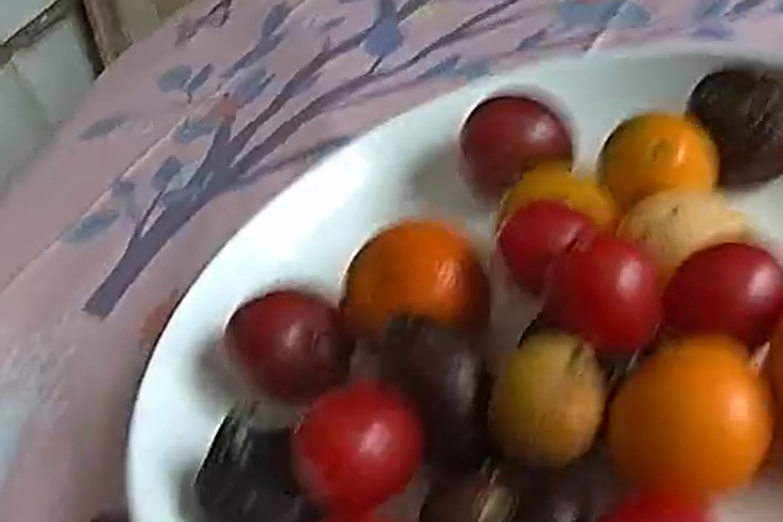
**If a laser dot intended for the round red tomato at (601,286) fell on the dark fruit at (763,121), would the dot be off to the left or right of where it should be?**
Right.

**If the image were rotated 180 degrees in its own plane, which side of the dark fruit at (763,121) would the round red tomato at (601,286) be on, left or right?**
Right.

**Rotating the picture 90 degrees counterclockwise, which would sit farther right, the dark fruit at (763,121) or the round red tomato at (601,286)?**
The round red tomato.

